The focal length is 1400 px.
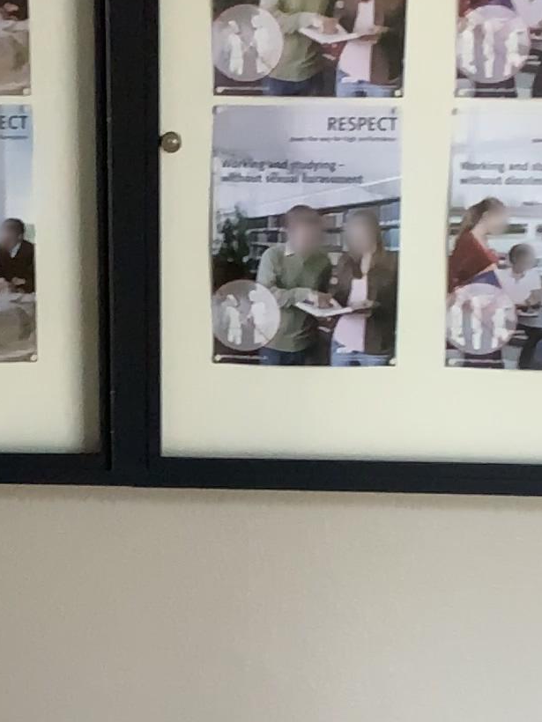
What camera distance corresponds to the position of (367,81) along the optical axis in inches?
85.0

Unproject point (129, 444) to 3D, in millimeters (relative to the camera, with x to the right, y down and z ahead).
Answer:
(-232, 135, 2302)

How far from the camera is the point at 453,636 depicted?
238cm

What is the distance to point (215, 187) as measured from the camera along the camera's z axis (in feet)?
7.22

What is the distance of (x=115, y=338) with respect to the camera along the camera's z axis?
7.42ft

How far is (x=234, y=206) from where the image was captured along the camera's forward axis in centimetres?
221

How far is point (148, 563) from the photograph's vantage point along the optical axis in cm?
237

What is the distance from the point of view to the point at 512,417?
229cm

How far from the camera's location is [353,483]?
2322 mm

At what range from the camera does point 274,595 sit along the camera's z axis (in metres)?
2.37

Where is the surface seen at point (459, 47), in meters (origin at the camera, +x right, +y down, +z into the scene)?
(0.29, -0.48, 2.15)
